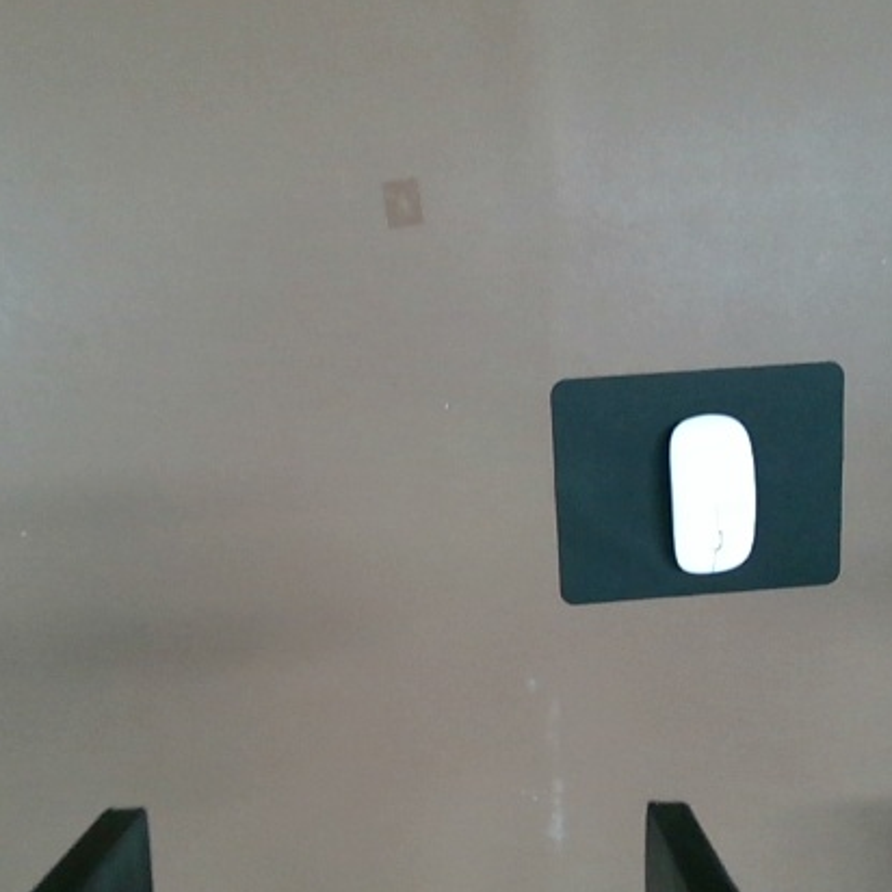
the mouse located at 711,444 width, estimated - 5.9 cm
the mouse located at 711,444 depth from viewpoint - 58.3 cm
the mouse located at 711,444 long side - 11.4 cm
